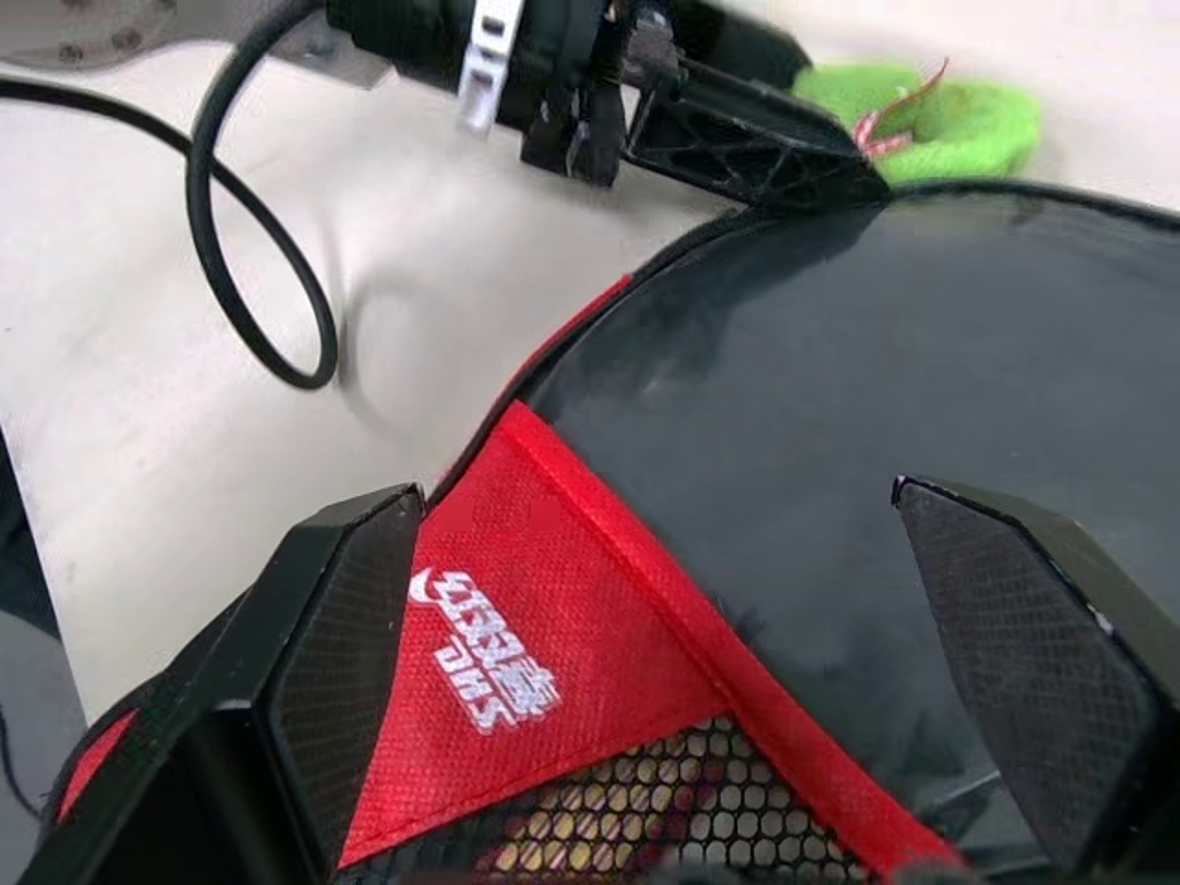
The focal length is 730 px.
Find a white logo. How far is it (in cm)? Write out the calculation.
Location: (498, 681)
Opposite edges: (439, 580), (524, 718)
Span in the image = √((524 - 439)² + (718 - 580)²) = 162 px
Actual span ≈ 3.2 cm
Distance from the camera = focal length · actual span / span in the image = 730 · 3.2 / 162 = 14.4 cm
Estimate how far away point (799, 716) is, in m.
0.127
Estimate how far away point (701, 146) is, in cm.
18.3
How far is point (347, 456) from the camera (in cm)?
21.5
